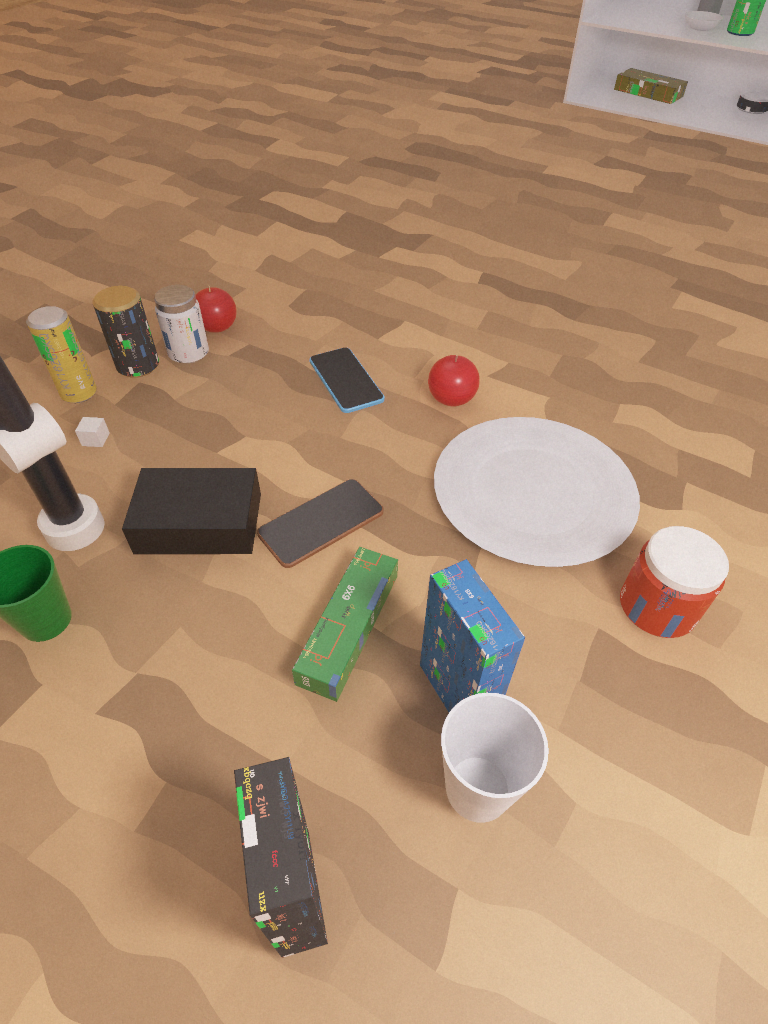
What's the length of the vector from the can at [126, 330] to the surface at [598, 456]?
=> 69.5cm
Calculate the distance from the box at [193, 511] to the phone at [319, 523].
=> 15.2cm
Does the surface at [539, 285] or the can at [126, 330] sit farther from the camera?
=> the surface at [539, 285]
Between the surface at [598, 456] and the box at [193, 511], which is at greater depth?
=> the surface at [598, 456]
